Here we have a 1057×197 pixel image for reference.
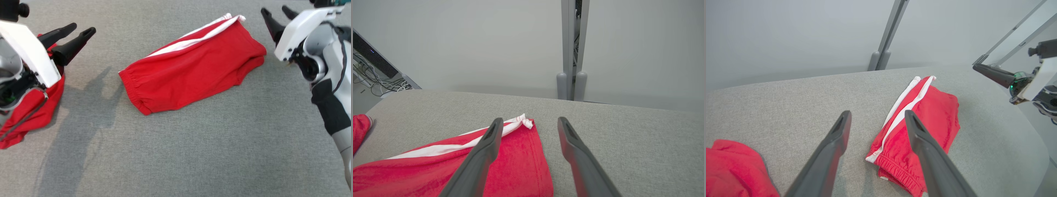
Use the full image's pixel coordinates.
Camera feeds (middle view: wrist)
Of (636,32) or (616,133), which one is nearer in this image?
(616,133)

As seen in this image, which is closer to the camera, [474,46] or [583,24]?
[583,24]

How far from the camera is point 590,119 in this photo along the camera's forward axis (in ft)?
0.75

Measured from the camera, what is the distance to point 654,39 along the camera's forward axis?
33.7 cm

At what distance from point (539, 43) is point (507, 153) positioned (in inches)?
14.60

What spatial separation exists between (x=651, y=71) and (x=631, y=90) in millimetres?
89

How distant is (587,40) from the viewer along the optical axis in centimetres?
39.7

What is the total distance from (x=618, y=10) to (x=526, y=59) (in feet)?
0.97

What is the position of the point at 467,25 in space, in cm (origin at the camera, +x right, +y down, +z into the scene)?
(-21.0, -28.5, 45.7)

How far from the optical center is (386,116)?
35.1cm

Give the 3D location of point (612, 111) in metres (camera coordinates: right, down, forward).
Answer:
(0.148, 0.006, 0.232)

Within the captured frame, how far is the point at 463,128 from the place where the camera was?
0.26 m

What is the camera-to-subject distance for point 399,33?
0.54 meters

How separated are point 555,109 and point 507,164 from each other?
0.13 m

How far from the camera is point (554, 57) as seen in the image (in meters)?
0.46

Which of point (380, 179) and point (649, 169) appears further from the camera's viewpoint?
point (380, 179)

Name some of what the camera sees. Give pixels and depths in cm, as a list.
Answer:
- grey post [572, 54]: 44.0 cm

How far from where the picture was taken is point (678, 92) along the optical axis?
422mm
